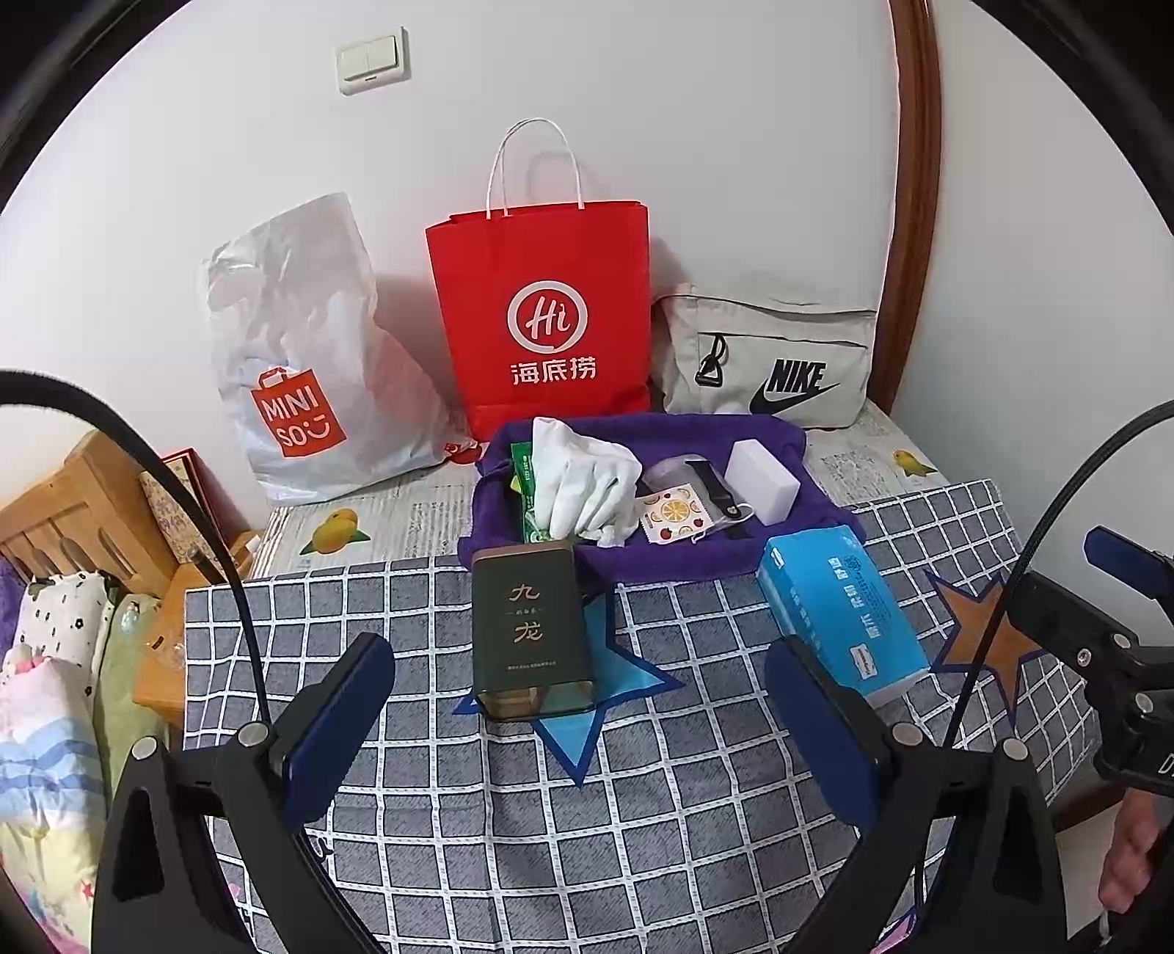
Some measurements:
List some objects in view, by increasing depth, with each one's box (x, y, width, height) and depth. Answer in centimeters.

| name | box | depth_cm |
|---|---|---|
| blue box | [756, 526, 172, 181] | 30.8 |
| white glove | [532, 418, 109, 128] | 37.6 |
| white plastic bag | [204, 194, 260, 311] | 38.1 |
| white small box | [724, 439, 76, 86] | 42.2 |
| fruit patterned card | [639, 484, 75, 61] | 42.9 |
| green packet | [510, 442, 41, 101] | 44.0 |
| red paper bag | [426, 119, 225, 321] | 44.4 |
| white Nike bag | [652, 285, 224, 143] | 49.9 |
| purple cloth basket | [458, 413, 406, 170] | 52.5 |

